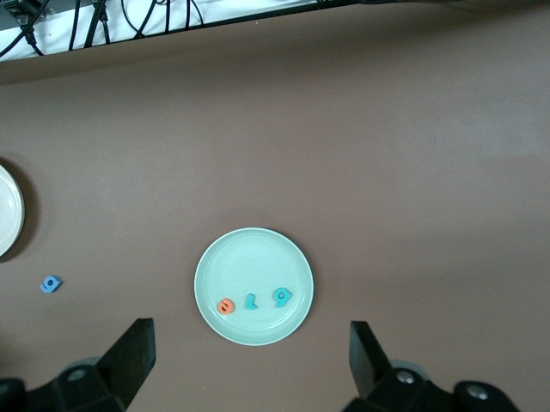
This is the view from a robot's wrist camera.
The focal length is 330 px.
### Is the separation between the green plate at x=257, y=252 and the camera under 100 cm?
yep

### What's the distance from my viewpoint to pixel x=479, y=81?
54.4 cm

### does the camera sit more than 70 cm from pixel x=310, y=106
nope

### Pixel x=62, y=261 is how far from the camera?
59.5 cm

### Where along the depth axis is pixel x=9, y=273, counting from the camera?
60.1 cm

